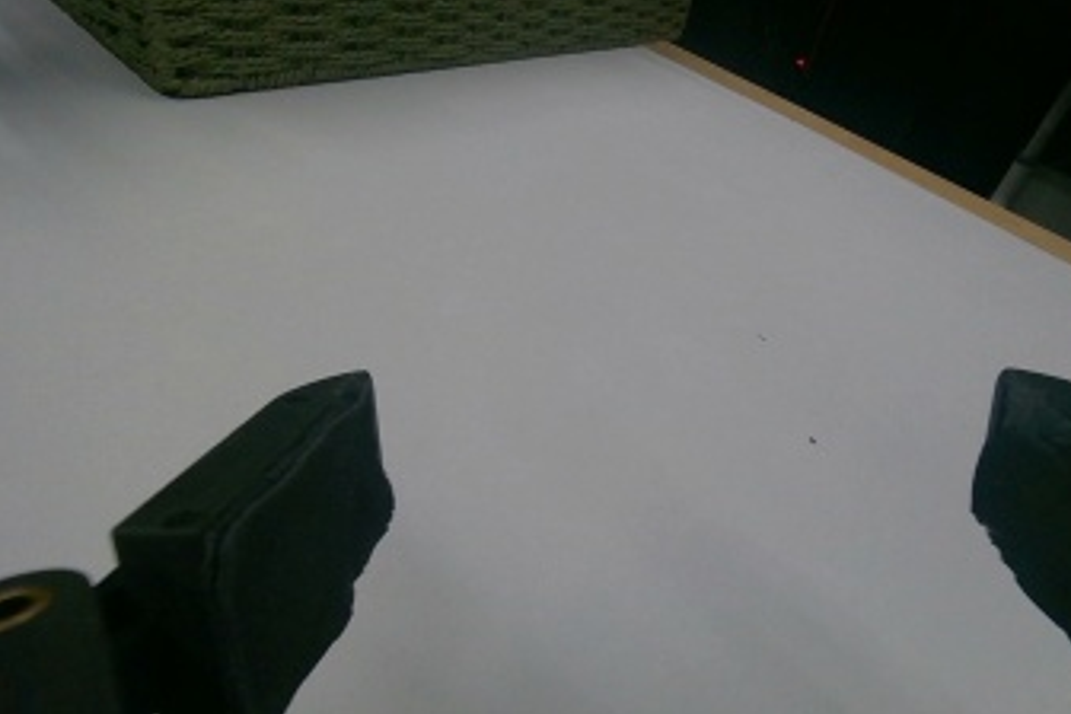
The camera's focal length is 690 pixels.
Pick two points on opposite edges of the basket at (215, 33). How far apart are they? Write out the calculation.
True size ≈ 35.8 cm
Opposite edges: (94, 35), (677, 35)
Size in the image = 677 − 94 = 583 px
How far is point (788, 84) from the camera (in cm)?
178.9
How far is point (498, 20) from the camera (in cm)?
39.3
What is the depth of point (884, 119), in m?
1.648
